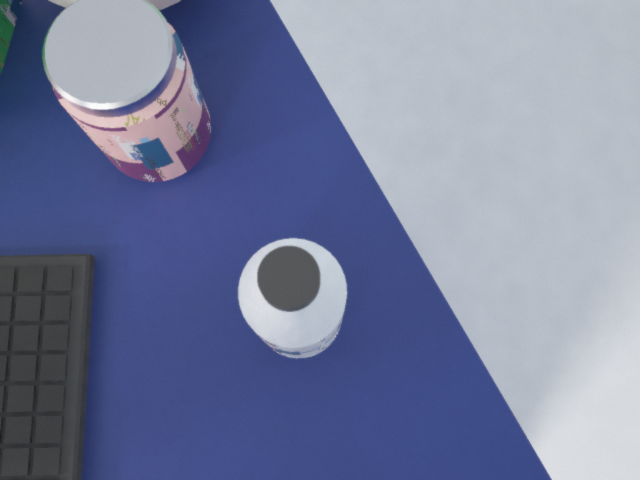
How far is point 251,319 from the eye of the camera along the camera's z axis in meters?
0.352

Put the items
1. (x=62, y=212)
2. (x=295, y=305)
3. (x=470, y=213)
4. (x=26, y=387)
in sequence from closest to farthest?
(x=295, y=305)
(x=26, y=387)
(x=62, y=212)
(x=470, y=213)

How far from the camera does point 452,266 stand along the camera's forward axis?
1129 mm

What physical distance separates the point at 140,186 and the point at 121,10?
0.137 m

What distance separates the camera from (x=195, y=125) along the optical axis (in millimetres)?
435

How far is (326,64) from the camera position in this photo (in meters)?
1.217

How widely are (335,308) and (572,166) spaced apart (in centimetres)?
93.7

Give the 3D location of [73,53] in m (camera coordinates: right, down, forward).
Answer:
(-0.134, -0.101, 0.368)

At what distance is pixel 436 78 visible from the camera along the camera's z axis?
120.9 cm

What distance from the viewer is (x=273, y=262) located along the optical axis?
0.320 m

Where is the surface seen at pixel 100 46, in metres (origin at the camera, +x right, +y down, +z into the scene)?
(-0.119, -0.105, 0.368)

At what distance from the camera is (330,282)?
0.345 m

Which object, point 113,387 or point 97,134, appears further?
point 113,387

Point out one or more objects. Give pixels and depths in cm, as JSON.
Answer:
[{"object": "bottle", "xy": [293, 297], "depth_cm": 31.6}]

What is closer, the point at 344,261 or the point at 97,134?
the point at 97,134

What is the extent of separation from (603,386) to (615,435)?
0.249 feet

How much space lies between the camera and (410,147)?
117.9cm

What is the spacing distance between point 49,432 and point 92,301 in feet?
0.284
